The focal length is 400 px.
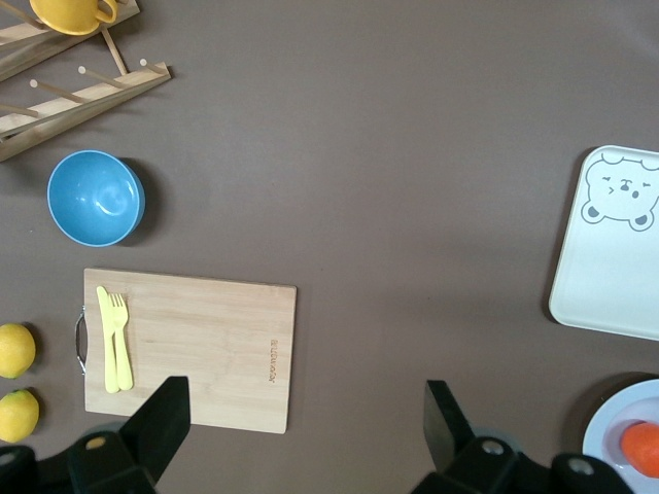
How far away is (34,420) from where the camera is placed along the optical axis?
2.117 ft

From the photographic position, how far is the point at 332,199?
0.594m

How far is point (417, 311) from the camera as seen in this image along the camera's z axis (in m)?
0.611

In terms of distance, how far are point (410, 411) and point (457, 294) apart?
201mm

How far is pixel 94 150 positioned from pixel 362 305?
441 millimetres

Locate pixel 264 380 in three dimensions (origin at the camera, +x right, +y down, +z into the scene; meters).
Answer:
(-0.108, 0.202, 0.625)

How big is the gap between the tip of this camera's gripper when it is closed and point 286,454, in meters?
0.561

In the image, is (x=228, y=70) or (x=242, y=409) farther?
(x=242, y=409)

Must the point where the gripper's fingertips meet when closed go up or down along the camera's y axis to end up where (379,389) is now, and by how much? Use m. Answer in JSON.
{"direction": "down", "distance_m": 0.156}

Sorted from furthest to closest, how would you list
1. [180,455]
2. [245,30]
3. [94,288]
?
[180,455], [94,288], [245,30]

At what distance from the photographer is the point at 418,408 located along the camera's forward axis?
2.071 ft

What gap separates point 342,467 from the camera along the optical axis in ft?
2.133

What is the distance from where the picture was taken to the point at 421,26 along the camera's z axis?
1.825ft

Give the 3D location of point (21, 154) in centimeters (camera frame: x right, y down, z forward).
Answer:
(-47.8, -14.8, 60.7)

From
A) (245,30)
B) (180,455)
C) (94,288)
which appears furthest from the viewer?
(180,455)

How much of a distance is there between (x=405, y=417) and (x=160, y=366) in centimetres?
39.7

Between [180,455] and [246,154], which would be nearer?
[246,154]

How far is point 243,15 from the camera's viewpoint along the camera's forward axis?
0.565 metres

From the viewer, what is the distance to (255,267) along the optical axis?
612 mm

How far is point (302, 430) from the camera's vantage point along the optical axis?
644 mm

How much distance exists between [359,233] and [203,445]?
0.435m

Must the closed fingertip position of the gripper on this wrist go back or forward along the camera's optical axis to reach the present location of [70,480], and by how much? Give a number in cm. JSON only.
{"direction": "back", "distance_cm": 6.9}

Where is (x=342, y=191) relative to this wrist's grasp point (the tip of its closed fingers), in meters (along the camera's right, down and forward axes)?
(0.025, -0.150, 0.428)

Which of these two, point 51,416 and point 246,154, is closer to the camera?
point 246,154

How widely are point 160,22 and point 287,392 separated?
1.917 feet

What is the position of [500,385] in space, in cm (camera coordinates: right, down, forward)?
(26.3, 21.0, 62.1)

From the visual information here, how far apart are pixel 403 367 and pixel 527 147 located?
377 mm
